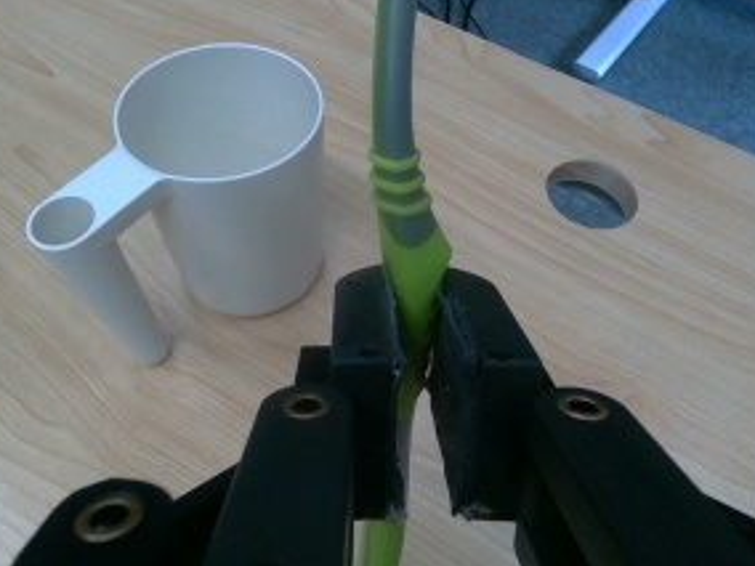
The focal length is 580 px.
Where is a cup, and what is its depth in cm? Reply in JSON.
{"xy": [235, 224], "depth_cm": 20.8}
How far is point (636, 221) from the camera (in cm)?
30.7
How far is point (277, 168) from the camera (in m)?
0.195
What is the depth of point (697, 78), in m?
1.229
